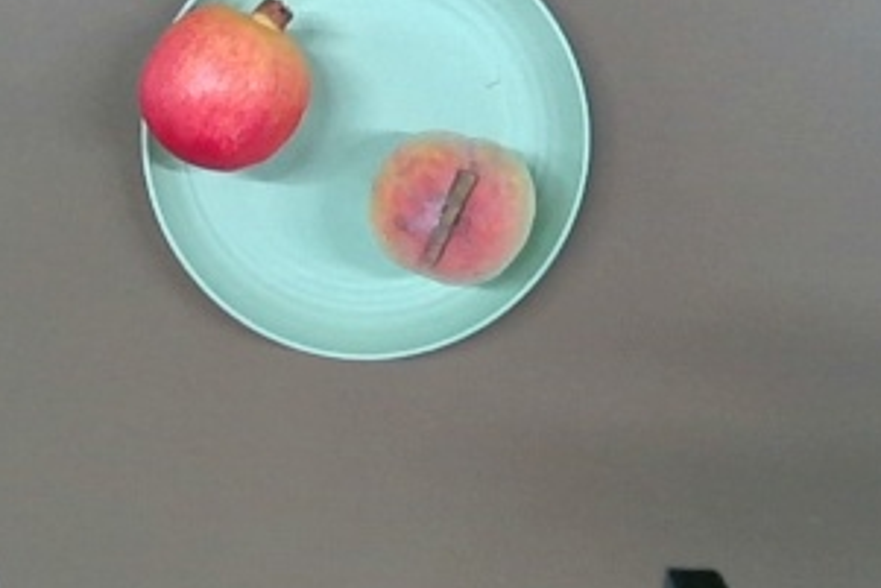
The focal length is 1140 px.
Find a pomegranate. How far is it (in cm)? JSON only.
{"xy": [220, 80], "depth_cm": 52.7}
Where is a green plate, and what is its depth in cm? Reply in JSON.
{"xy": [422, 36], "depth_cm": 58.6}
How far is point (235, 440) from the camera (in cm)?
62.2
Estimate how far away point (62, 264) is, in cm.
60.8
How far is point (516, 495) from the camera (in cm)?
62.7
